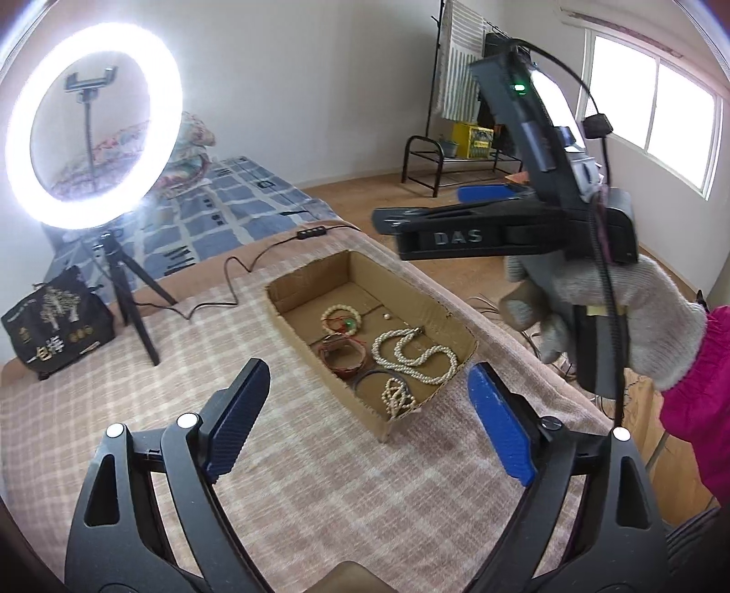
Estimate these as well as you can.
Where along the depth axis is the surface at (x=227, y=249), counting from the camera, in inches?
23.2 in
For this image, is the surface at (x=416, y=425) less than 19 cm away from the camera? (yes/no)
no
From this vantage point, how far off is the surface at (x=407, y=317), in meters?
0.421 m
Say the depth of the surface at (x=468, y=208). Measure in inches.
5.3 in
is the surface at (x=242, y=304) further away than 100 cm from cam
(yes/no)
no
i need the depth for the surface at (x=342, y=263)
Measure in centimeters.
46.6 cm
